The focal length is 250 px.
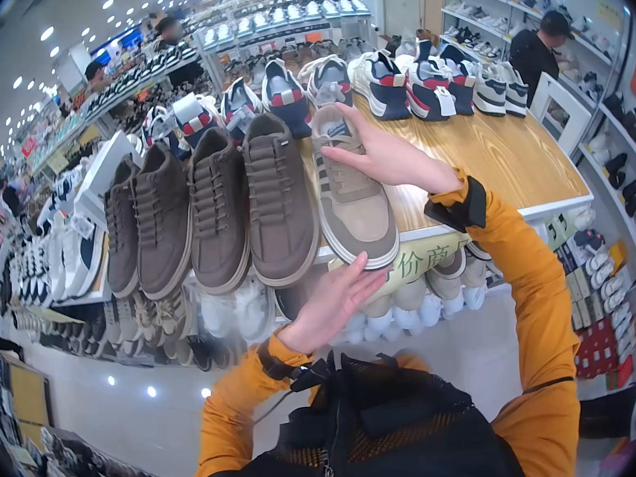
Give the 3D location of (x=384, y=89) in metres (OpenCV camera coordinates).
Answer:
(0.138, -0.310, 0.446)

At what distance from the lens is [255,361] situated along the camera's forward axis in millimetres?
305

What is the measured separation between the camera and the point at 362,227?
0.312 metres

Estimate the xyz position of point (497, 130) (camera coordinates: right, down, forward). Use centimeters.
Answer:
(43.7, -26.0, 45.7)

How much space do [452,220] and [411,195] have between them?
0.124 meters

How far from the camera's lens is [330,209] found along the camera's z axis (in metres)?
0.341

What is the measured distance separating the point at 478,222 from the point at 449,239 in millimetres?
136

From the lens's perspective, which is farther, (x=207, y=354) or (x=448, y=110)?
(x=207, y=354)

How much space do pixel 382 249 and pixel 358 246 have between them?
30 mm

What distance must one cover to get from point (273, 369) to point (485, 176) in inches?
19.34

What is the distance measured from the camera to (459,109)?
1.565ft

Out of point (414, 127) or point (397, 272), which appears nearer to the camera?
point (397, 272)

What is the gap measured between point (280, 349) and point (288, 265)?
0.370ft

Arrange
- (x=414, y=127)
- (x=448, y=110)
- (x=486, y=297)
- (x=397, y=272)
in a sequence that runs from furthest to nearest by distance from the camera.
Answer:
(x=486, y=297) → (x=414, y=127) → (x=448, y=110) → (x=397, y=272)

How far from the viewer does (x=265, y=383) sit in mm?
307

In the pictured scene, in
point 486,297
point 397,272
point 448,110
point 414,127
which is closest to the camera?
point 397,272

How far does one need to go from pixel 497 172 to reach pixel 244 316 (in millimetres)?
697

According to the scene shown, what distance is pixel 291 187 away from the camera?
349 millimetres

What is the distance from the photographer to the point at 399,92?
44.4 centimetres

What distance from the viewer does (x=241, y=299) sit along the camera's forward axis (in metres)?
0.656

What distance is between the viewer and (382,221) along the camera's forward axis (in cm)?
30.8

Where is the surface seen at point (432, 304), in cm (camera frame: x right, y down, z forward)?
(47.0, 27.2, 93.3)
